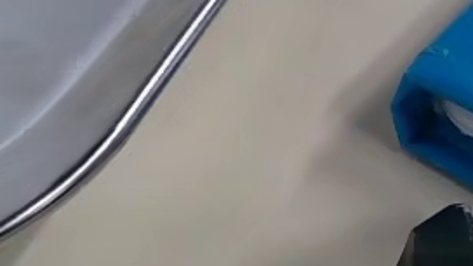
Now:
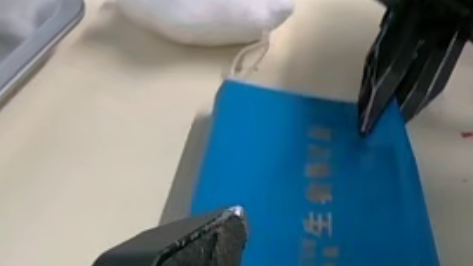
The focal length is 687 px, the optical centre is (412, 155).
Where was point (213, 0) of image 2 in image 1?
out of view
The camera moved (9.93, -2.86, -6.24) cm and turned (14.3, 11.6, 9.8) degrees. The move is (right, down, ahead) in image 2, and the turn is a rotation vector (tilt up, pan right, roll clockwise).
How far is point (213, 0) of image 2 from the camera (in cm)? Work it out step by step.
Match in image 1: out of view, so can't triangulate
Depth ≈ 35.9 cm
